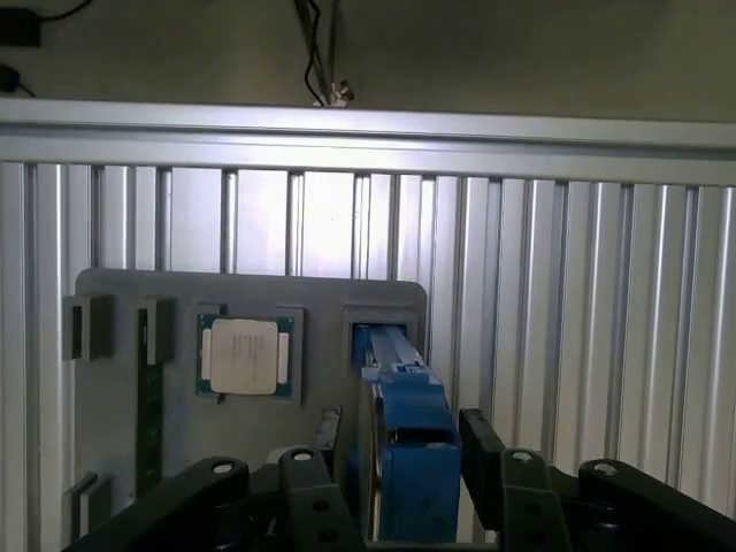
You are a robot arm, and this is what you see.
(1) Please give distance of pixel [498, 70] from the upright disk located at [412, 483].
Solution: approximately 114.5 cm
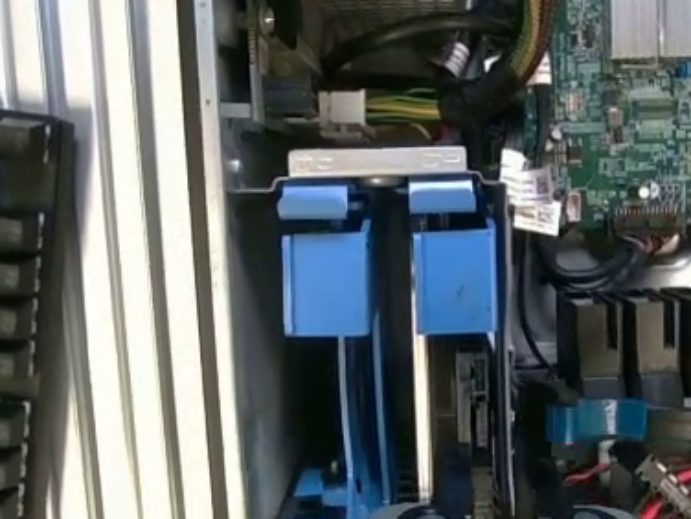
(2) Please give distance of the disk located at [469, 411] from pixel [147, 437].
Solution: approximately 22.1 cm
